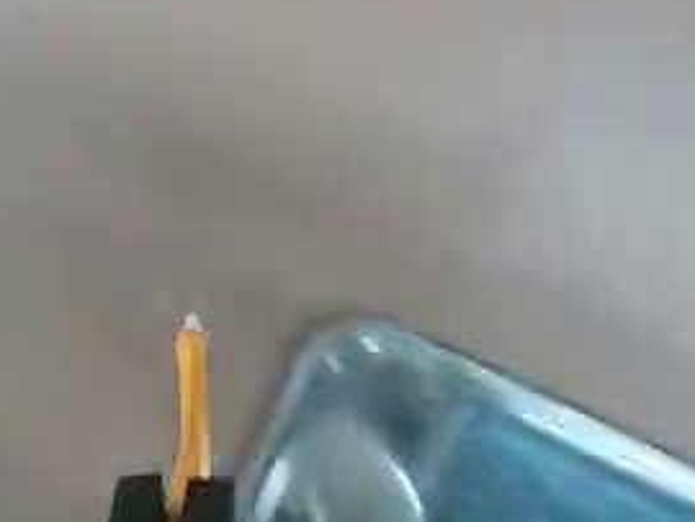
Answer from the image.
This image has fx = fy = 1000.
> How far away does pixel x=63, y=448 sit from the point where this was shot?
Approx. 411 millimetres.
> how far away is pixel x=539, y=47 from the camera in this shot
Approx. 376 millimetres.
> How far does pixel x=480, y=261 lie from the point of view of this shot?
Approx. 385 millimetres.
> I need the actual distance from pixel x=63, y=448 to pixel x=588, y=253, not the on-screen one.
Approx. 223 millimetres.
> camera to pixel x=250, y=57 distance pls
Approx. 388 millimetres.
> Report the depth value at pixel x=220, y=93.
Approx. 390 millimetres.
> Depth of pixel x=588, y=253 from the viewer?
Approx. 381 millimetres.
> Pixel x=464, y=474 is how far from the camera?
Approx. 391 millimetres.
